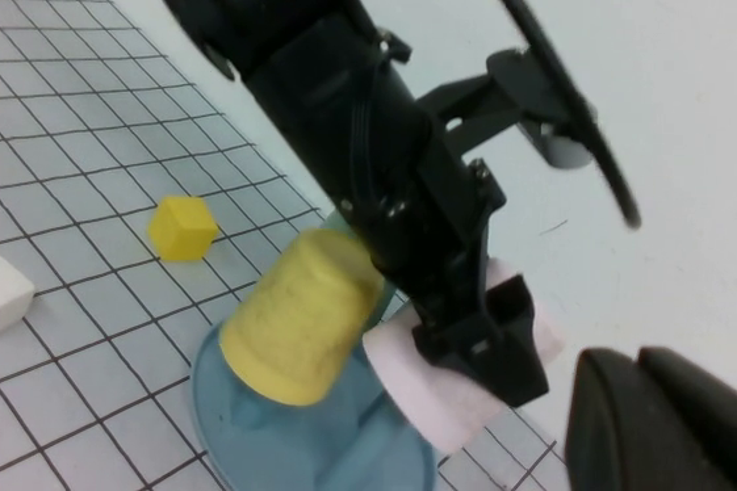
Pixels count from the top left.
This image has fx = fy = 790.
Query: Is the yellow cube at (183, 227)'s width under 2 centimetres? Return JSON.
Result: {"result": false}
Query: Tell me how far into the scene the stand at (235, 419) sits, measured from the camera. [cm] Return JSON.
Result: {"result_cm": 44.7}
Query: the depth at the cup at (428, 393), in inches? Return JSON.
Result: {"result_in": 14.1}
